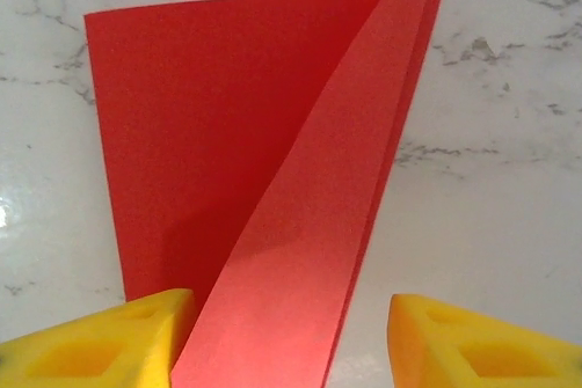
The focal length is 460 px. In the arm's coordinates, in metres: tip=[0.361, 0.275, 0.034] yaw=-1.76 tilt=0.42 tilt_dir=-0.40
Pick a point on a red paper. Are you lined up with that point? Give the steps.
Red paper: pixel (252, 112)
Going straight down, the gripper lands at: (288, 289)
Error right in the picture ≈ -0.009 m
Error up in the picture ≈ 0.042 m
Picture right, in the arm's axes = (cos(yaw), sin(yaw)) = (cos(-1.76), sin(-1.76)) = (-0.188, -0.982)
Picture up, in the arm's axes = (-sin(yaw), cos(yaw)) = (0.982, -0.188)
Move = error right × picture right + error up × picture up = -0.009 × (-0.188, -0.982) + 0.042 × (0.982, -0.188) = (0.043, 0.001) m
Goal = tip + move = (0.361, 0.275) + (0.043, 0.001) = (0.404, 0.276) m
Distance to move = √(0.043² + 0.001²) = 0.043 m
Lined up (within 0.02 m)? 0.043 ≥ 0.02, so no
